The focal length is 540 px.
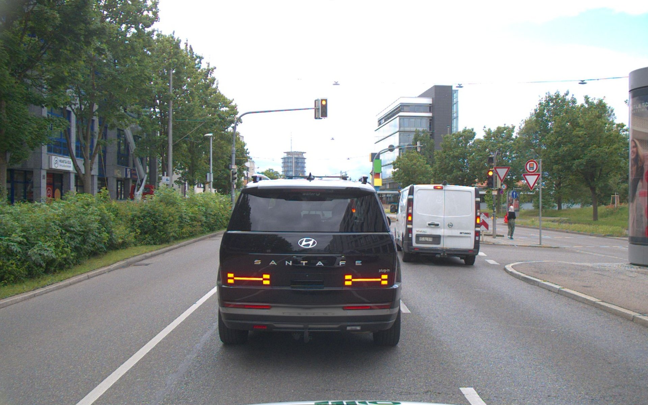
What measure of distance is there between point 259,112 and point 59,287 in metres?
19.6

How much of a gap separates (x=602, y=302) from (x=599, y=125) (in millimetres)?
41086

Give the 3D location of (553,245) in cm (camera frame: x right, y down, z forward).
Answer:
(982, 194, 2388)

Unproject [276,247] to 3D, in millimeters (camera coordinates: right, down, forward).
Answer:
(-480, 418, 4913)

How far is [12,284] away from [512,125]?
187ft

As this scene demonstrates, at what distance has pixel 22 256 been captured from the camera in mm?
9955

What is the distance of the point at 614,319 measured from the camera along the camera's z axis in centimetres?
736

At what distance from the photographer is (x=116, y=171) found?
4236 cm

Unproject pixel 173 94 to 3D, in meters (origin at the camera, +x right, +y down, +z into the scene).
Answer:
(-12.08, -7.76, 42.29)

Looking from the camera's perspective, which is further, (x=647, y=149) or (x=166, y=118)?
(x=166, y=118)

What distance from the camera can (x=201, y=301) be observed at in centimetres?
828

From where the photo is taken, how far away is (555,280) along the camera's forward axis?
1018 centimetres

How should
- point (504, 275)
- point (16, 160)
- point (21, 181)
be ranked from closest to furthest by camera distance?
1. point (504, 275)
2. point (16, 160)
3. point (21, 181)

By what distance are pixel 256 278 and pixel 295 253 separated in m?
0.44

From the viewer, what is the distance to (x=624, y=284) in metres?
9.89

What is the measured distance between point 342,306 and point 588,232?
99.8ft

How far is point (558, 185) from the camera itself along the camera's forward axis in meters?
63.8

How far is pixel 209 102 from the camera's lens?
48.9m

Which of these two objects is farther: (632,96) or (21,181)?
(21,181)

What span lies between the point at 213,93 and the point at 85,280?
39911mm

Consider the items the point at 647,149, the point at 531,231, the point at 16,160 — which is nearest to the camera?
the point at 647,149

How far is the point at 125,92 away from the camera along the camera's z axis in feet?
93.1
